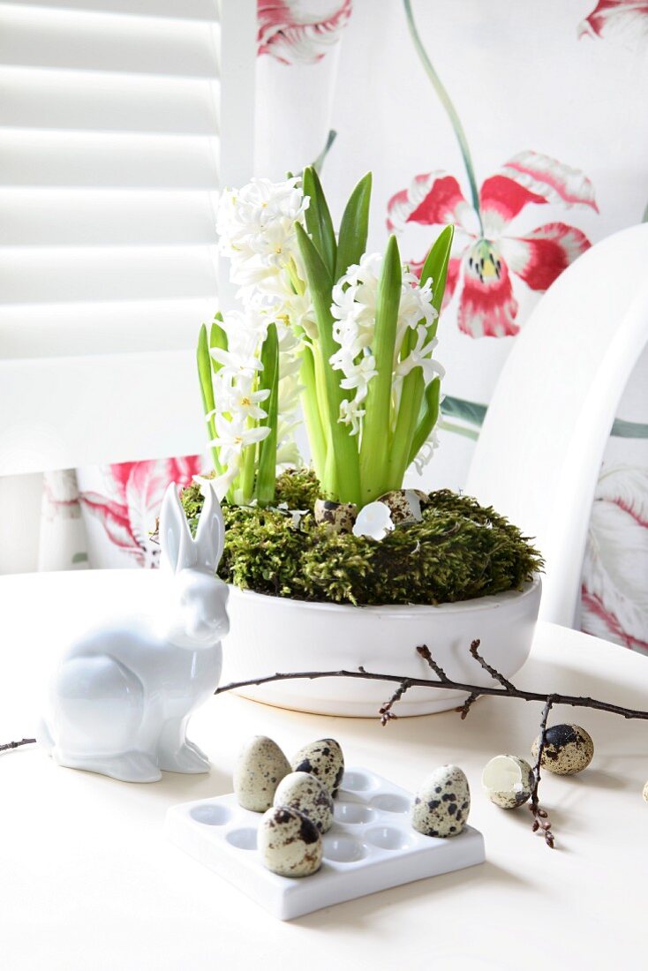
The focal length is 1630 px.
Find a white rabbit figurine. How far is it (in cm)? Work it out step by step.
Pixel: (146, 667)
Edges: (96, 769), (215, 498)
Span in the image = sqrt((215 - 96)^2 + (769 - 498)^2) = 296 px
True span ≈ 14.7 cm
Distance from the camera = focal length * true span / span in the image = 1630 * 14.7 / 296 = 80.9 cm
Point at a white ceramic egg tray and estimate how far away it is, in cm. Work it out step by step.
Pixel: (347, 846)
Edges: (172, 841), (481, 846)
Span in the image = sqrt((481 - 172)^2 + (846 - 841)^2) = 309 px
True span ≈ 14.0 cm
Distance from the camera = focal length * true span / span in the image = 1630 * 14.0 / 309 = 73.9 cm
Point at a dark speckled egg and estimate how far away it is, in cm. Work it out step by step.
Pixel: (290, 843)
Edges: (270, 809), (309, 876)
Span in the image = sqrt((309 - 270)^2 + (876 - 809)^2) = 78 px
True span ≈ 3.3 cm
Distance from the camera = focal length * true span / span in the image = 1630 * 3.3 / 78 = 69.0 cm
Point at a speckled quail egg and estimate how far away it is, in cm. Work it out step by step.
Pixel: (259, 773)
Edges: (251, 809), (267, 738)
Span in the image = sqrt((267 - 251)^2 + (809 - 738)^2) = 73 px
True span ≈ 3.4 cm
Distance from the camera = focal length * true span / span in the image = 1630 * 3.4 / 73 = 75.9 cm
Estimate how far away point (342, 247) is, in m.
0.979
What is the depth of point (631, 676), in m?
1.025
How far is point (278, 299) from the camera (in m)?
1.011
